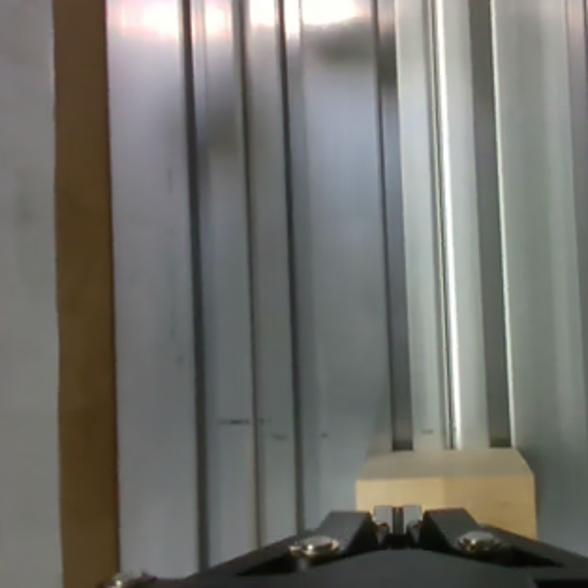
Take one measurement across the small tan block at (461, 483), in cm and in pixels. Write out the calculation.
Real size ≈ 6.4 cm
Edges: (363, 467), (534, 495)
Size in pixels = √((534 - 363)² + (495 - 467)²) = 173 px
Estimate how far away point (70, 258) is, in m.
0.327
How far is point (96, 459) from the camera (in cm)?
33.5
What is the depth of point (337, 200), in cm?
35.0
